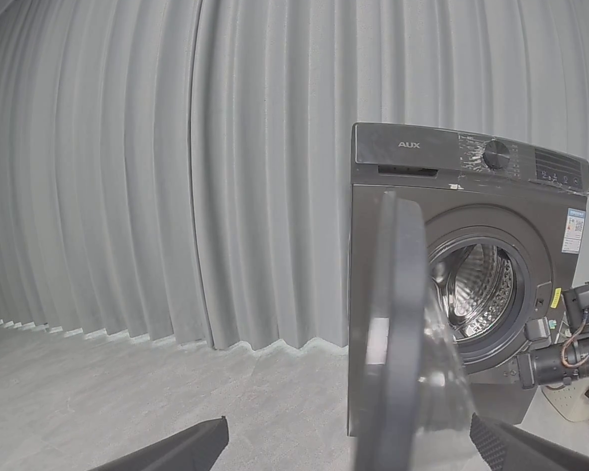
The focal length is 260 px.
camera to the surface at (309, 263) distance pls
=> 1111 millimeters
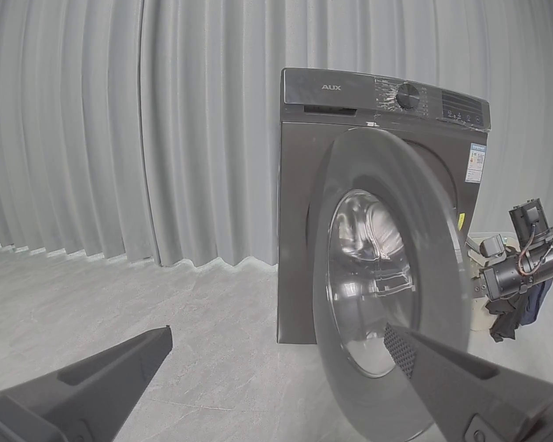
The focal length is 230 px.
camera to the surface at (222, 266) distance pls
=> 1231 millimeters
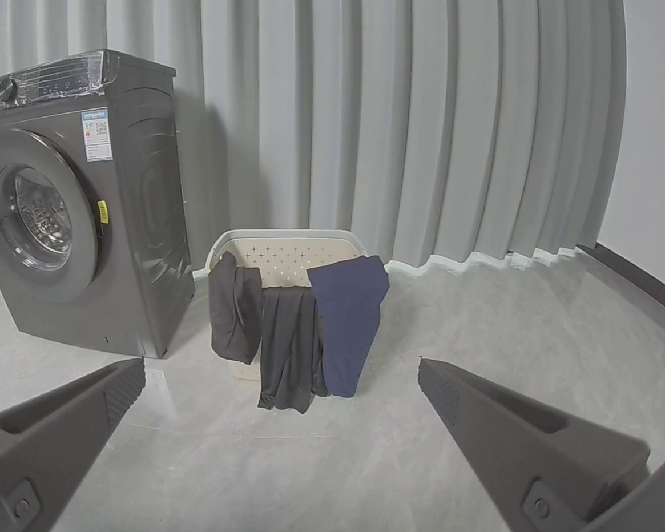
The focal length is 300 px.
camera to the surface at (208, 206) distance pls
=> 1131 millimeters
